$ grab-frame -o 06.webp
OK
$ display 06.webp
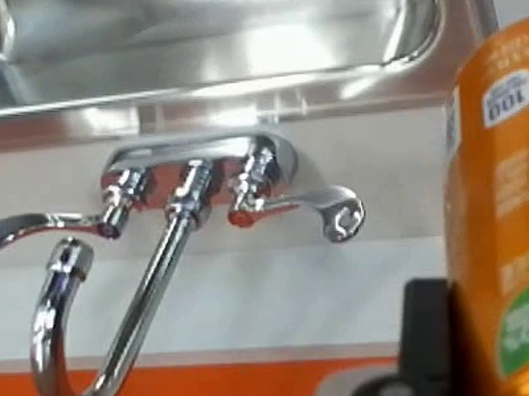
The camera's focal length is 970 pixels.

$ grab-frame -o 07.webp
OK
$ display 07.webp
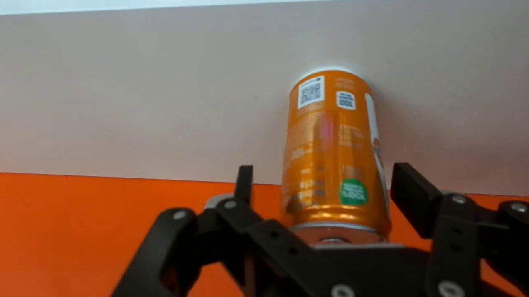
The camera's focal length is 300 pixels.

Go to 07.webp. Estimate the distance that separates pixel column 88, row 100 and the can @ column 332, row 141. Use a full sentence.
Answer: The straight-line distance between pixel column 88, row 100 and the can @ column 332, row 141 is 19.9 centimetres.
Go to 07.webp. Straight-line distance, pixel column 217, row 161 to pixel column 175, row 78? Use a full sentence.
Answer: The direct distance between pixel column 217, row 161 and pixel column 175, row 78 works out to 10.5 centimetres.
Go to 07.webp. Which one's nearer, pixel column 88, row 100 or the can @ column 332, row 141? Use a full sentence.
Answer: Between pixel column 88, row 100 and the can @ column 332, row 141, the lens is nearest to the can @ column 332, row 141.
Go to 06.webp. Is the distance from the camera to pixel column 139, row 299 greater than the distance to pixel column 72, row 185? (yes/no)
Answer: No.
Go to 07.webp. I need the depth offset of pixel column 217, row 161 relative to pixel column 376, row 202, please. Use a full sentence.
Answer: The depth of pixel column 217, row 161 minus the depth of pixel column 376, row 202 comes out to 15.4 centimetres.
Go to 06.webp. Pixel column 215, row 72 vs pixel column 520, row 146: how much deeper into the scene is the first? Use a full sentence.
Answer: From the viewpoint, pixel column 215, row 72 is farther than pixel column 520, row 146 by approximately 54.3 centimetres.
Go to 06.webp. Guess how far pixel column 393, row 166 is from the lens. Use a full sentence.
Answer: The z-distance from the camera to pixel column 393, row 166 is 69.0 centimetres.
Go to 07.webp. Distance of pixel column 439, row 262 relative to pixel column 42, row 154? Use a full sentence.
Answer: The direct distance between pixel column 42, row 154 and pixel column 439, row 262 works out to 37.0 centimetres.
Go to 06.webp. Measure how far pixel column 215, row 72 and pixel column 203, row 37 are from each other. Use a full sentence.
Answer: The 3D distance between pixel column 215, row 72 and pixel column 203, row 37 comes to 4.6 centimetres.
